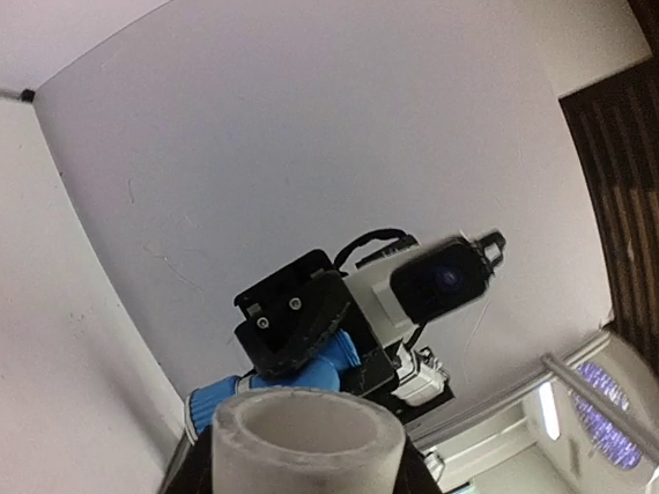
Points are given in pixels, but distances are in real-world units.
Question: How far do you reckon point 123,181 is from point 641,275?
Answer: 105in.

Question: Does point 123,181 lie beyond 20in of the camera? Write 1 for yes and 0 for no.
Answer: 1

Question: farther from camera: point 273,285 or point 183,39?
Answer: Point 183,39.

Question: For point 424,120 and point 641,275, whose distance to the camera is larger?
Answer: Point 641,275.

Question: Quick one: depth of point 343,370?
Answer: 7in.

